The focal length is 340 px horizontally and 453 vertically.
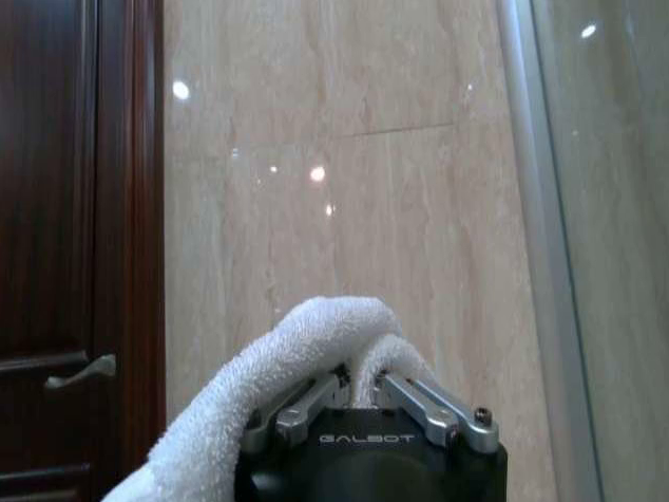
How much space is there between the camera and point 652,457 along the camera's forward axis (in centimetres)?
40.2

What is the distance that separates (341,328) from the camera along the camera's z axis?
158 millimetres

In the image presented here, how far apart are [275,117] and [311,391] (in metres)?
0.39

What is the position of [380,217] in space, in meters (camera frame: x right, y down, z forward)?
(0.060, -0.033, 0.449)

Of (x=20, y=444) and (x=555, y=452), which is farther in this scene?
(x=20, y=444)

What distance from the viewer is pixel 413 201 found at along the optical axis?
0.45 m

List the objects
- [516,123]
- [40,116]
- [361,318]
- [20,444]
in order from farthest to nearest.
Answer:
1. [40,116]
2. [20,444]
3. [516,123]
4. [361,318]

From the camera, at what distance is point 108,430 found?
54.3 cm

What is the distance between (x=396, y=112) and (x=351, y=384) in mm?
364

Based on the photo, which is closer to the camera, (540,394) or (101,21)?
(540,394)

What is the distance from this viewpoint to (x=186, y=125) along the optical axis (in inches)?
19.30

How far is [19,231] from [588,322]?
87.1 centimetres

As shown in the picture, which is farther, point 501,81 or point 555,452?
point 501,81

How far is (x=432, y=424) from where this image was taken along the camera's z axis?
12.2 cm

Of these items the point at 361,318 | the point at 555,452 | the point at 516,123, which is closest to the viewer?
the point at 361,318

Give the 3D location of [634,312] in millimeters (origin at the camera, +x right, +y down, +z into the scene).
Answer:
(368, 56, 411)

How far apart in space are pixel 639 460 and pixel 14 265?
0.95 meters

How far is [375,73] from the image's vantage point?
474 mm

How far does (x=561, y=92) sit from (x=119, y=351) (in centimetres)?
61.8

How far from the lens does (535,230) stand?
0.41 meters

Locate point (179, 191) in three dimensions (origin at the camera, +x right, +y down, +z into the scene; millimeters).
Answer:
(-217, -62, 479)

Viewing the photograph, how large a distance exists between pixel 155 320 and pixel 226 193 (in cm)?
15.6

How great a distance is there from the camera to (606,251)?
0.40 m
